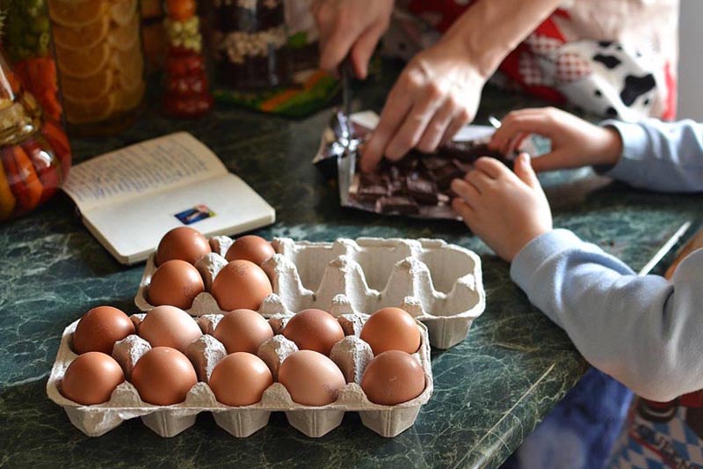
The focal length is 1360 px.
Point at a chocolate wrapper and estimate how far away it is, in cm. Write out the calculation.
Location: (406, 174)
Edges: (313, 162), (534, 153)
Span in pixels = sqrt((534 - 313)^2 + (162 - 153)^2) = 221 px
Actual span: about 19.0 cm
Distance from the camera = focal length * actual span / span in pixels = 1360 * 19.0 / 221 = 116.9 cm
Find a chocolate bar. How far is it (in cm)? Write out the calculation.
Location: (420, 179)
Edges: (358, 201), (496, 152)
Span in pixels = sqrt((496 - 358)^2 + (201 - 152)^2) = 146 px
Actual span: about 12.3 cm
Distance from the camera = focal length * actual span / span in pixels = 1360 * 12.3 / 146 = 114.6 cm
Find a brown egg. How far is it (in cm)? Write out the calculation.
Location: (311, 378)
Edges: (280, 365), (339, 390)
Span in pixels = sqrt((339 - 280)^2 + (390 - 365)^2) = 64 px
Actual span: about 4.1 cm
Distance from the camera = focal length * actual span / span in pixels = 1360 * 4.1 / 64 = 87.1 cm
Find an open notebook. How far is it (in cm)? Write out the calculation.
Location: (162, 195)
Edges: (68, 194), (272, 208)
Span in pixels = sqrt((272 - 68)^2 + (208 - 194)^2) = 204 px
Actual span: about 17.1 cm
Distance from the camera = focal length * actual span / span in pixels = 1360 * 17.1 / 204 = 114.0 cm
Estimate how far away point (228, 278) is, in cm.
95.7
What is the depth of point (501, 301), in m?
1.028
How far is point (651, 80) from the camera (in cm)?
129.2
